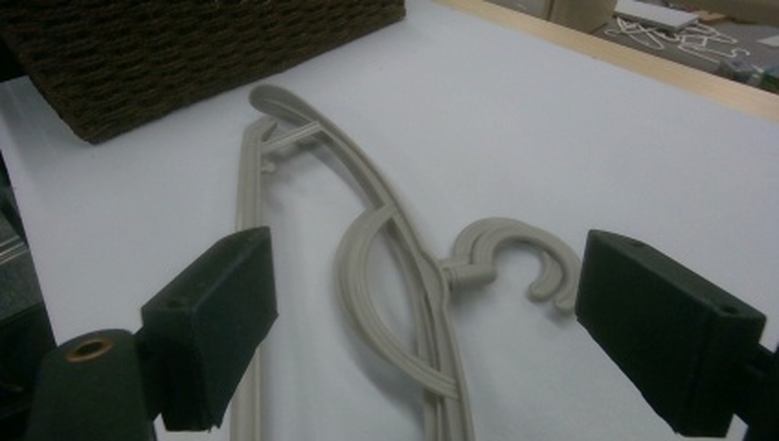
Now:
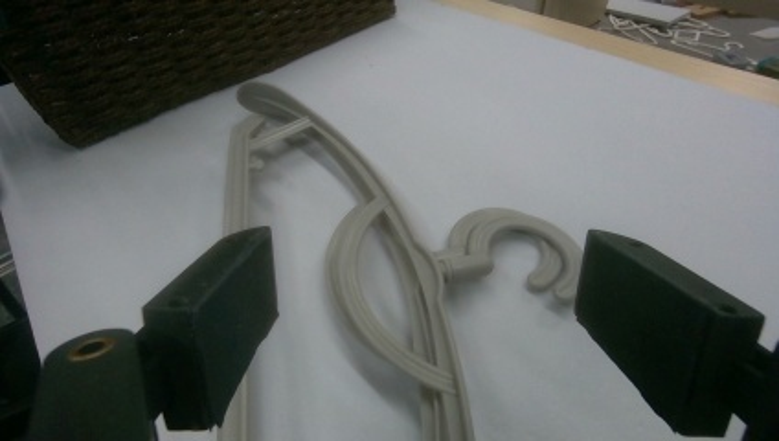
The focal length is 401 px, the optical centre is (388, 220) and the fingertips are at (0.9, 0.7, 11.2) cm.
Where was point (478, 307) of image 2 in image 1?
[481, 315]
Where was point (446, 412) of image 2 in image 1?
[448, 416]
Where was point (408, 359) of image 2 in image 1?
[413, 363]
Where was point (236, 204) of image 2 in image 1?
[248, 207]
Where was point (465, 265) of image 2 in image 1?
[469, 274]
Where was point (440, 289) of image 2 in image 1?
[444, 296]
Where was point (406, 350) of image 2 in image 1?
[411, 354]
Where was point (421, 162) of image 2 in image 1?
[428, 169]
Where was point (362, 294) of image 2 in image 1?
[370, 299]
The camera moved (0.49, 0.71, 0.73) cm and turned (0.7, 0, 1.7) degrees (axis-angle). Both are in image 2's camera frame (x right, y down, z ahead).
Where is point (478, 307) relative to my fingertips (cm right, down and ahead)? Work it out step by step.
Same point in image 1: (481, 315)
Lens distortion: small
Corrected for the turn = (481, 315) rotated by (-0.7, 0, -1.7) degrees = (484, 317)
Disparity in y = 317 − 307 = 10 px
Pixels from centre = 317 − 220 = 97 px
Depth = (focal length × move down − pixels from centre × move ahead) / disparity = (401 × 0.71 − 97 × 0.73) / 10 = (284.71 − 70.81) / 10 = 213.9 / 10 = 21.4 cm
Right of the camera = (x − centre x) × depth / focal length = (478 − 388) × 21.4 / 401 = 4.8 cm
Down from the camera = (y − centre y) × depth / focal length = (307 − 220) × 21.4 / 401 = 4.6 cm
From the fingertips = (right, down, depth) − fingertips = (4.8, 4.6, 21.4) − (0.9, 0.7, 11.2) = (3.9, 3.9, 10.2) cm
Would the fingertips close on that exact spot? no
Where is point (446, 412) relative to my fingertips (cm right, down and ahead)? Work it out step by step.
Same point in image 1: (448, 416)
Lens distortion: small
Corrected for the turn = (448, 416) rotated by (-0.7, 0, -1.7) degrees = (454, 420)
Disparity in x = 454 − 446 = 8 px, too small to triangulate
Depth ≈ 16.6 cm
Right of the camera = (x − centre x) × depth / focal length = (446 − 388) × 16.6 / 401 = 2.4 cm
Down from the camera = (y − centre y) × depth / focal length = (412 − 220) × 16.6 / 401 = 7.9 cm
From the fingertips = (right, down, depth) − fingertips = (2.4, 7.9, 16.6) − (0.9, 0.7, 11.2) = (1.5, 7.2, 5.4) cm
Would the fingertips close on that exact spot? no
